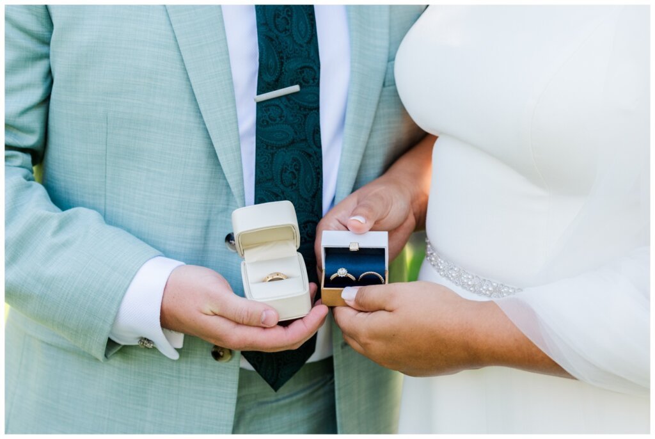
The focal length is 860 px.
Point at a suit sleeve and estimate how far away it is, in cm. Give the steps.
Position in the image: (49, 236)
Edge pixels: (7, 7), (99, 359)
Apparent span = sqrt((99 - 7)**2 + (359 - 7)**2) = 364 px
True span ~ 36.8 cm
Depth = focal length * true span / apparent span = 860 * 36.8 / 364 = 86.9 cm
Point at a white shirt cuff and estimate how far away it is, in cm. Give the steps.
Position in the image: (147, 308)
Edge pixels: (137, 344), (153, 257)
Apparent span = sqrt((153 - 137)**2 + (344 - 257)**2) = 88 px
True span ~ 8.9 cm
Depth = focal length * true span / apparent span = 860 * 8.9 / 88 = 87.0 cm
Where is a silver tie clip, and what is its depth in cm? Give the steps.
Position in the image: (277, 93)
Edge pixels: (254, 99), (299, 87)
Apparent span = sqrt((299 - 254)**2 + (99 - 87)**2) = 47 px
True span ~ 4.8 cm
Depth = focal length * true span / apparent span = 860 * 4.8 / 47 = 87.8 cm
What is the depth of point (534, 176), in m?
0.779
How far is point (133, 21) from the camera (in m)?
0.868
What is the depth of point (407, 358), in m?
0.839
